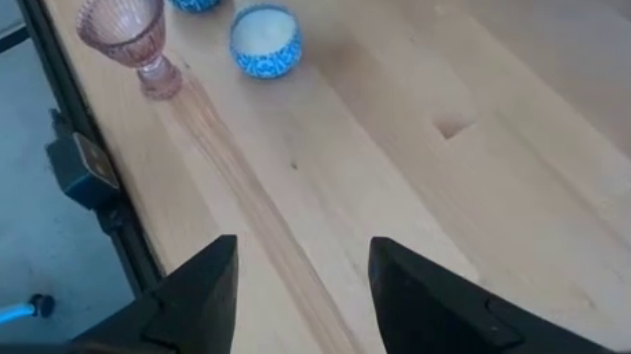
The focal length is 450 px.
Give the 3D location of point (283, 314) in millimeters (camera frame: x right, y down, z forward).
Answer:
(-23, 96, 311)

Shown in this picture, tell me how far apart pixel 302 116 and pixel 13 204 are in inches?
49.91

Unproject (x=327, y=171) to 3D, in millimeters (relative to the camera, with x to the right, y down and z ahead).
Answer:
(8, -4, 354)

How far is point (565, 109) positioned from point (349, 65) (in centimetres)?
17.1

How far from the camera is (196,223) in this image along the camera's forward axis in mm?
342

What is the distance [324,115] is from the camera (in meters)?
0.375

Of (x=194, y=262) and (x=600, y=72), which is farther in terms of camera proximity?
(x=600, y=72)

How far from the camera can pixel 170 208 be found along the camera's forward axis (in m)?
0.349

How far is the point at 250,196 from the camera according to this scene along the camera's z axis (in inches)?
13.72

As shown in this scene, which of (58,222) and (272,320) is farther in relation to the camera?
(58,222)

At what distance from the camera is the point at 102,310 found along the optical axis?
1.118 m

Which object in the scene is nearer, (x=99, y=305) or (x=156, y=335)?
(x=156, y=335)

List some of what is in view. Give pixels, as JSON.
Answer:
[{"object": "pink glass holder", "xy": [134, 30]}]

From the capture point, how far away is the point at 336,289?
31.6cm

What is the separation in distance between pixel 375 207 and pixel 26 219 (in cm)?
127.2

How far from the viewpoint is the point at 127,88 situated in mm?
401

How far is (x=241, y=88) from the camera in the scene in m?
0.391

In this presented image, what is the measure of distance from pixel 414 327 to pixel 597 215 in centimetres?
29.9
